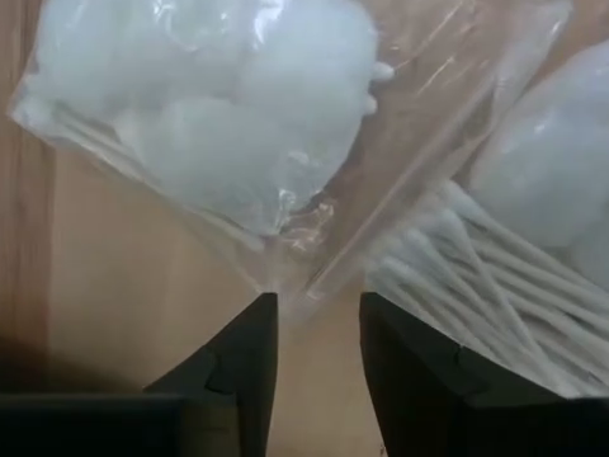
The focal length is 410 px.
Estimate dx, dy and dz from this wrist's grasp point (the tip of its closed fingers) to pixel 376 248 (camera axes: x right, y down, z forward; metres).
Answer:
(0.015, -0.015, 0.008)

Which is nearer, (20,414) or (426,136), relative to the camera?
(20,414)

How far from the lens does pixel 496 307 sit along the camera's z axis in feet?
0.332

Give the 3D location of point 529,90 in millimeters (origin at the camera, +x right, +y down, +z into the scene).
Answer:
(53, -32, 98)

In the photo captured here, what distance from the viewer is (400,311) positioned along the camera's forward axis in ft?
0.304

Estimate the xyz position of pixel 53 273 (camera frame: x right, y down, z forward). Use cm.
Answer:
(-8.7, 1.6, 13.8)

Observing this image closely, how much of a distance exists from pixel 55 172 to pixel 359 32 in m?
0.100

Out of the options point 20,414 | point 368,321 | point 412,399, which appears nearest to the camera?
point 20,414

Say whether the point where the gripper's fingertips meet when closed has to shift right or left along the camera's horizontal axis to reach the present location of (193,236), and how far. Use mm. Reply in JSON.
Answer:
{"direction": "left", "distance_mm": 40}

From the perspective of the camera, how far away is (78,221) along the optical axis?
130 mm

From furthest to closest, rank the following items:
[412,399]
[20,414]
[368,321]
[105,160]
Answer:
[105,160] > [368,321] > [412,399] > [20,414]

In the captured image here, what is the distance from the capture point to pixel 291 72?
4.06 inches

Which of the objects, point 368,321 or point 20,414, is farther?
point 368,321

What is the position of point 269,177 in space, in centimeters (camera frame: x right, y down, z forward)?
(-1.0, -1.4, 11.3)

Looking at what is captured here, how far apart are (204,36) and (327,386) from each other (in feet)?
0.363

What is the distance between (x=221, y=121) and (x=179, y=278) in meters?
0.053

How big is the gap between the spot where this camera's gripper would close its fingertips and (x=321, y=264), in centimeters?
1.6

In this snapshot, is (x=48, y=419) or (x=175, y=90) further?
(x=175, y=90)

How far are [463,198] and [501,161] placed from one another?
13 mm

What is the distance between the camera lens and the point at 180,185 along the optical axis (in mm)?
117

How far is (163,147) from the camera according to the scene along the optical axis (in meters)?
0.115

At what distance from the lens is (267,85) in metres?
0.105

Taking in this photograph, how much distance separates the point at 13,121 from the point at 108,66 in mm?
41

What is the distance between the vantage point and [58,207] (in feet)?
0.426

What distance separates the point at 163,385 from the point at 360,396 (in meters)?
0.090

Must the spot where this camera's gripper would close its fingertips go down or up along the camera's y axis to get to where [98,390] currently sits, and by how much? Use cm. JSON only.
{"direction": "down", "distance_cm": 4.1}

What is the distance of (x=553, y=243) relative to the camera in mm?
90
